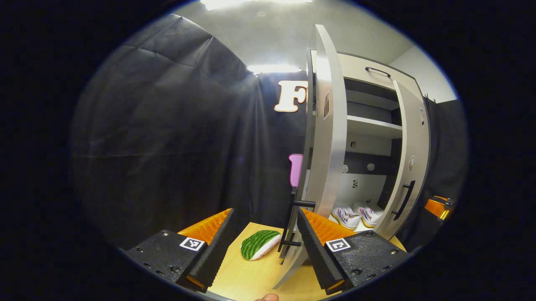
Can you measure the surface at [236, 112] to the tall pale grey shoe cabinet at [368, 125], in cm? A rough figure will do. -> My estimate is 63 cm.
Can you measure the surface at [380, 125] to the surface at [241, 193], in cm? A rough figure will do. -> My estimate is 84 cm.
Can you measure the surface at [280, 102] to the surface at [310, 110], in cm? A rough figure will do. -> My estimate is 57 cm.
